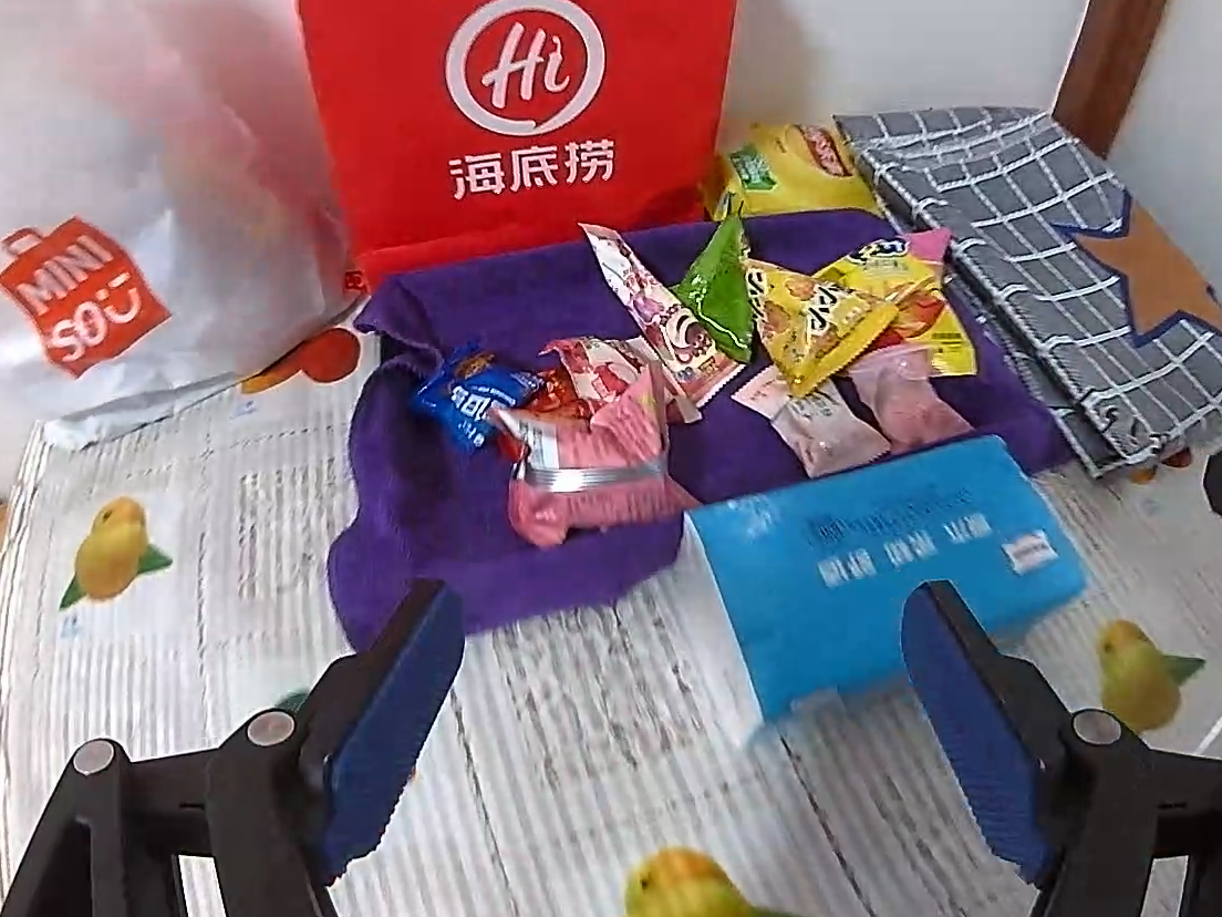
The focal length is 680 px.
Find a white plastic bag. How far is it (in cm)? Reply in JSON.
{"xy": [120, 192], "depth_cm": 22.5}
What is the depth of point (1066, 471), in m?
0.354
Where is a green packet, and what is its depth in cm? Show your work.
Position in the image: (716, 292)
Edges: (673, 292), (745, 287)
Size in pixels = sqrt((745 - 673)**2 + (292 - 287)**2) = 72 px
Physical size ~ 4.1 cm
Distance = focal length * physical size / size in pixels = 680 * 4.1 / 72 = 38.7 cm
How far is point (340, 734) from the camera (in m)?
0.070
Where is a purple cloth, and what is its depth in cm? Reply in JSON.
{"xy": [427, 502], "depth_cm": 28.8}
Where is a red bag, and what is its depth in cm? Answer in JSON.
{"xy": [519, 17], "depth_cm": 29.3}
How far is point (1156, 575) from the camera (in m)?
0.307
